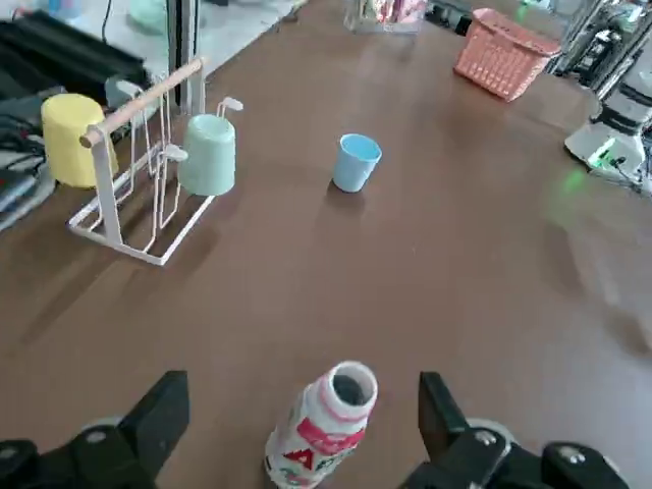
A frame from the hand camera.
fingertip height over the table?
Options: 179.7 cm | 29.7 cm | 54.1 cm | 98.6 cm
29.7 cm
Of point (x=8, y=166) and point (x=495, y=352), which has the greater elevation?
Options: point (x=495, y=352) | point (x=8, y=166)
point (x=8, y=166)
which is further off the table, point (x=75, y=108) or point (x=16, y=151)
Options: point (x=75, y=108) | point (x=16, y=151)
point (x=75, y=108)
